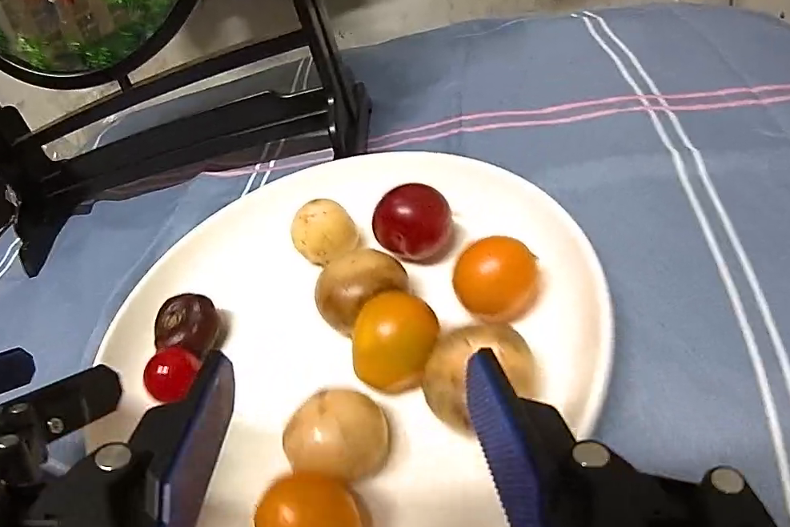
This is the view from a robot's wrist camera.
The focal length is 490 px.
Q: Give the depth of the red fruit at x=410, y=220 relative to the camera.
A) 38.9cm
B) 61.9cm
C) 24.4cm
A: C
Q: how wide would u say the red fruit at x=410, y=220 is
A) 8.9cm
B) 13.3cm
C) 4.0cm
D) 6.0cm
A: C
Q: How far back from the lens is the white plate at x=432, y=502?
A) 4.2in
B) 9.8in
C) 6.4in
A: C
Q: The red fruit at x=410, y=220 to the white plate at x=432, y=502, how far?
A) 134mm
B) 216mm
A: A
